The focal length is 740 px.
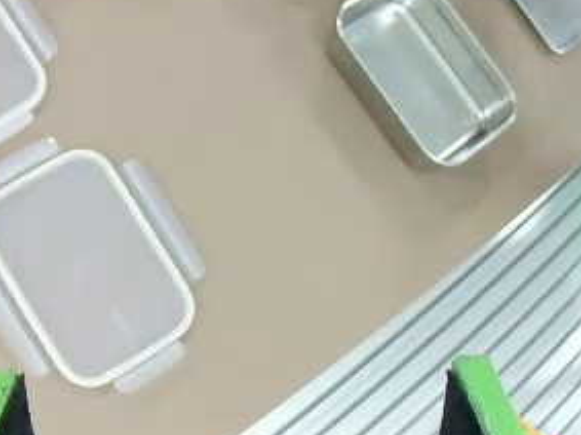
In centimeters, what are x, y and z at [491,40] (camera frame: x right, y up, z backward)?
(22.6, 19.5, -79.5)

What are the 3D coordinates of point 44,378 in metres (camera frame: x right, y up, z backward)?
(-0.203, -0.136, -0.586)

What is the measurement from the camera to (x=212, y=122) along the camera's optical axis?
2.223ft

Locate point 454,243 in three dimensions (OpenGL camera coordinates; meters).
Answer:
(0.162, -0.026, -0.724)

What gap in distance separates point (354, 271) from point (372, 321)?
1.92 inches

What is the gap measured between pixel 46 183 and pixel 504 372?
57.6 centimetres

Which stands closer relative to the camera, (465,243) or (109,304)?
(109,304)

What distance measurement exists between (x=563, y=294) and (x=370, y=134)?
382 millimetres

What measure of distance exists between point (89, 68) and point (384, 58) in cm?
29.1

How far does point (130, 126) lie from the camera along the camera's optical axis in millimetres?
653

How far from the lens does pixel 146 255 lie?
63.4cm

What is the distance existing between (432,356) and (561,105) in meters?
0.322

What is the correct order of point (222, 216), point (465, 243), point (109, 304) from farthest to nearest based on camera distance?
point (465, 243) → point (222, 216) → point (109, 304)

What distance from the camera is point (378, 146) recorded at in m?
0.724

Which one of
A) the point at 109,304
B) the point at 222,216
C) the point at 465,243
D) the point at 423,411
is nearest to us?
the point at 109,304

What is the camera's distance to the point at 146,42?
0.675 metres

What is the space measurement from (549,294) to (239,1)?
53.0cm

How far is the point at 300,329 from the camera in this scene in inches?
25.99

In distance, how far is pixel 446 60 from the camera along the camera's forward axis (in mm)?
747

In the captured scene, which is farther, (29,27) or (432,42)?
(432,42)

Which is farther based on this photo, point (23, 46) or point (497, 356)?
point (497, 356)

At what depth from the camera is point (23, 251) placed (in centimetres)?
60.2

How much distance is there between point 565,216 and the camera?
942 mm
